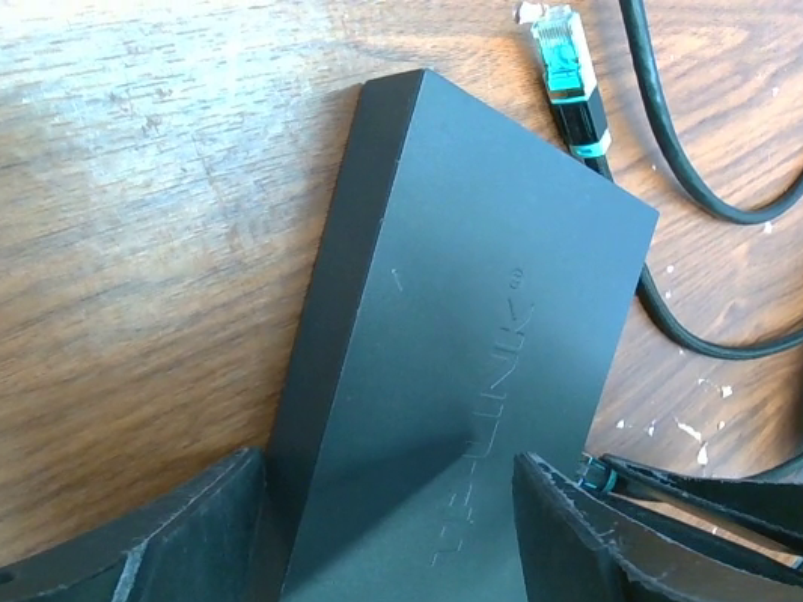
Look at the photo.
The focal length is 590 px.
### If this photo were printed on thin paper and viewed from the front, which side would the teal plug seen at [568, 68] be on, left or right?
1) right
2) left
1

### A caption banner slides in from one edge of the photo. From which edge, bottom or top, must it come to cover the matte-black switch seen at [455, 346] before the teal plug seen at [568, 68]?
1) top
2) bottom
2

